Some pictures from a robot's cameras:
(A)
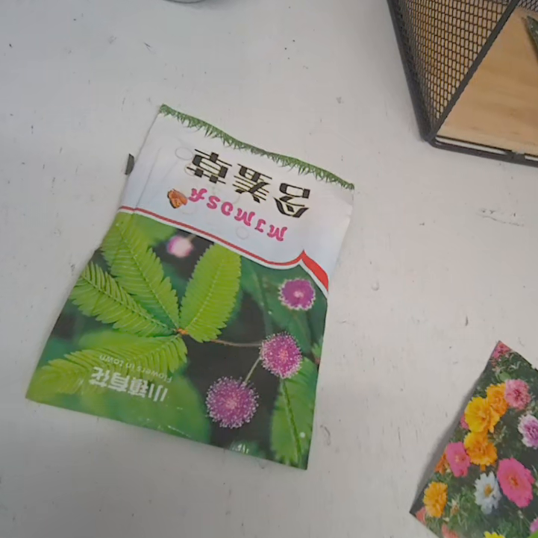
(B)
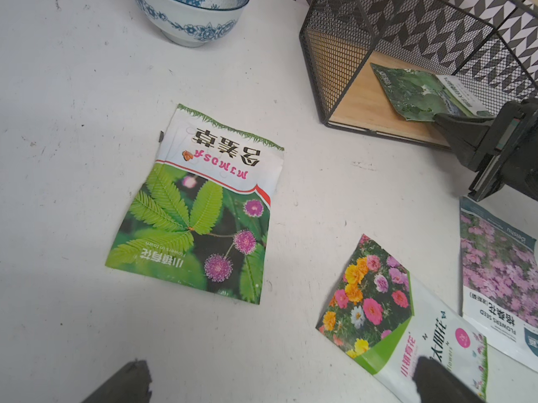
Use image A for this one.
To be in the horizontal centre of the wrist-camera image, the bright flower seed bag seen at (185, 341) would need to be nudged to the right.
